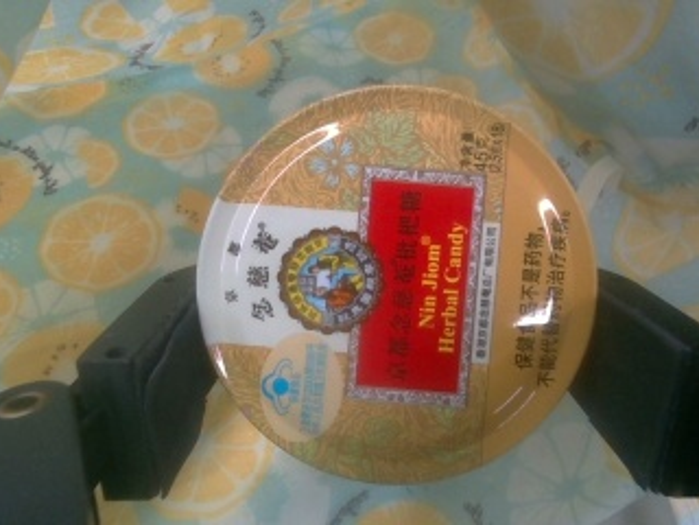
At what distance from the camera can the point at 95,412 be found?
6.2cm

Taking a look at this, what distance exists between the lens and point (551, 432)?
185mm

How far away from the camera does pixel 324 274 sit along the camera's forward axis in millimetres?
73

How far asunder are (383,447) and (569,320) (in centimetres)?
3.7

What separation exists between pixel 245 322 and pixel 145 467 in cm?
2.4

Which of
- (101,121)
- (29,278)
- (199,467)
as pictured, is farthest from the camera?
(101,121)

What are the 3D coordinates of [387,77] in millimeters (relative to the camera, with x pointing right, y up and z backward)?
(23, 110, -283)

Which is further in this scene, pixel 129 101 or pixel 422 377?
pixel 129 101

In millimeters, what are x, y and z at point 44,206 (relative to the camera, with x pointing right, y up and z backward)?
(-142, 26, -217)

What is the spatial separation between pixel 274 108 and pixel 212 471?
18.6 cm

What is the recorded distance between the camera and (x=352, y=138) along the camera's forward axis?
0.237 feet

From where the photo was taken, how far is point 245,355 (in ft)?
0.246

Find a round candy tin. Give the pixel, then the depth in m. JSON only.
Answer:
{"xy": [398, 287], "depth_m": 0.075}

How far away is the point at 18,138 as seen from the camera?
23.4 centimetres

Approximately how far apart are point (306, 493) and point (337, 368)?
4.70 inches

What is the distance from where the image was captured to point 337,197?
0.236 feet

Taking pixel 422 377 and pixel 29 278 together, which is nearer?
pixel 422 377

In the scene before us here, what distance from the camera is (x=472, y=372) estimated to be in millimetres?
78
